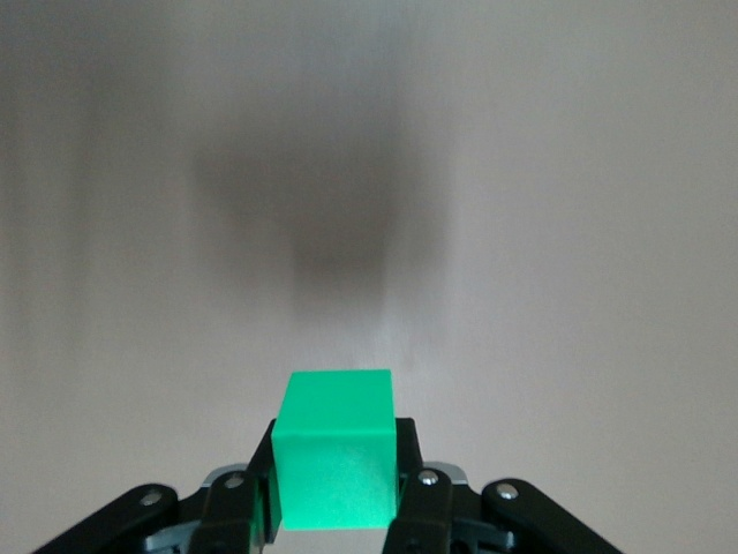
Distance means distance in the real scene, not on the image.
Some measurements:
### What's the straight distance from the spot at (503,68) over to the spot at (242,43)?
Approx. 14.3 centimetres.

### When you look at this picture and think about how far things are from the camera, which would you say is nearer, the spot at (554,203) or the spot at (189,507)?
The spot at (189,507).

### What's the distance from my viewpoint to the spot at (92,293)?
Approx. 25.3 centimetres.

